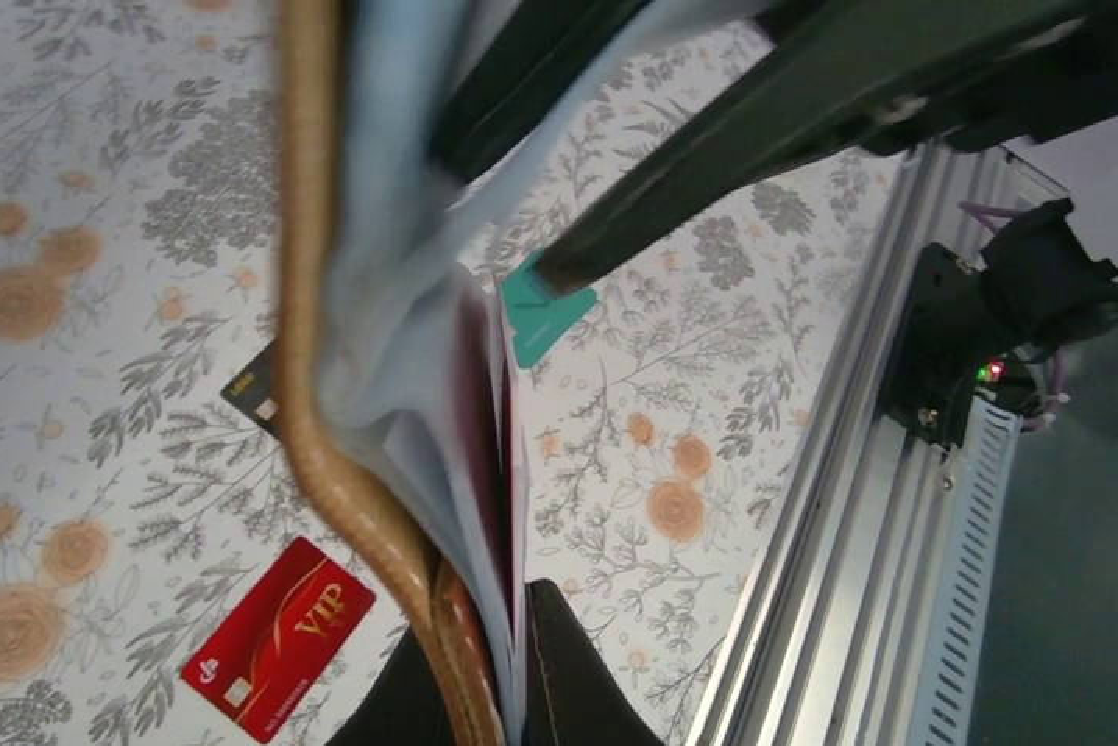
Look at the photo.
If you stood beside the camera facing the same way as the lens, which side is the red card near <254, 670> on, right or left? Answer: left
Within the frame, could more equal-width items be lined up side by side to the right of the red card near <254, 670> than to its left? Answer: yes
